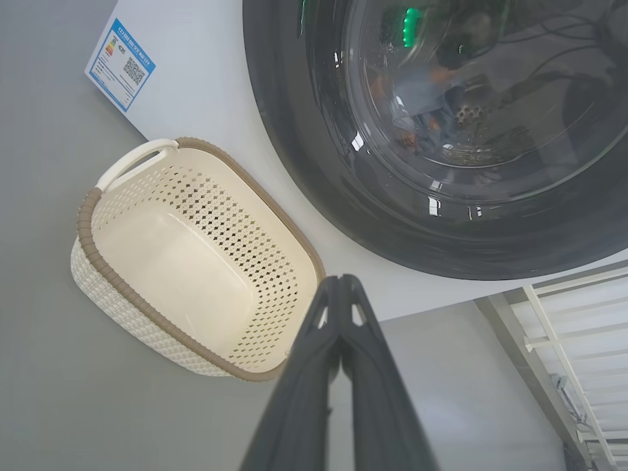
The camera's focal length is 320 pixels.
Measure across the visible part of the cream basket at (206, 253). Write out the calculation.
True span ≈ 23.0 cm
Opposite edges: (137, 337), (261, 189)
Apparent span = √((261 - 137)² + (337 - 189)²) = 193 px
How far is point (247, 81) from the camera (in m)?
0.360
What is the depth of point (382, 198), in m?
0.374
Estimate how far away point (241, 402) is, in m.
0.444
